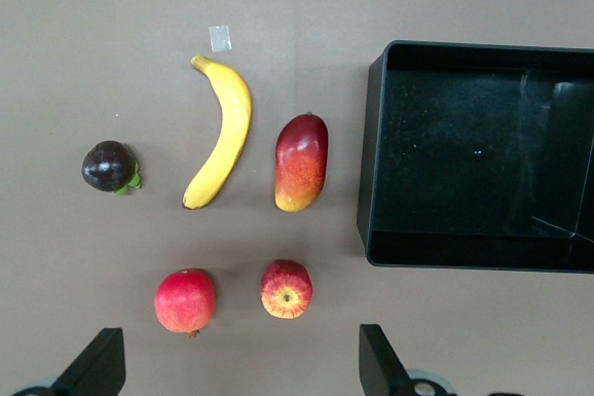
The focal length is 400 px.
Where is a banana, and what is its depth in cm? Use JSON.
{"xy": [223, 132], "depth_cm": 48.4}
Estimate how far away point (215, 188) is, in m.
0.497
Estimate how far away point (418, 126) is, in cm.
51.1
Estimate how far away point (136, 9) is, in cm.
48.3
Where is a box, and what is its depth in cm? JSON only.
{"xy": [372, 149], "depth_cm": 44.0}
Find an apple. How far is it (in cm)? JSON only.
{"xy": [287, 289], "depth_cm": 48.6}
